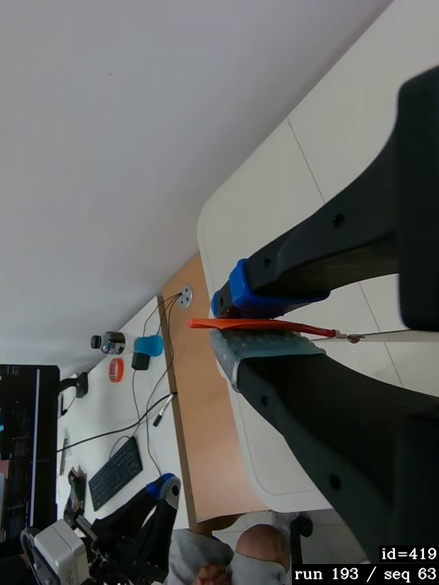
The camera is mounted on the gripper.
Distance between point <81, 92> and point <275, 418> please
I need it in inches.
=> 27.0 inches
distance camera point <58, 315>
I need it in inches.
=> 48.9 inches
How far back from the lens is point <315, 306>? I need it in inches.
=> 19.0 inches
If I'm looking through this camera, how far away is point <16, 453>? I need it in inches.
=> 47.2 inches
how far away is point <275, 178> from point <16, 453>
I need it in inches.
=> 48.8 inches
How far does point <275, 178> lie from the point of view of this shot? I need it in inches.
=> 22.8 inches
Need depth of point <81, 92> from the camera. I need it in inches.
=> 23.9 inches
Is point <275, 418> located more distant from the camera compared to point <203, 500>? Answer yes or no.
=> no
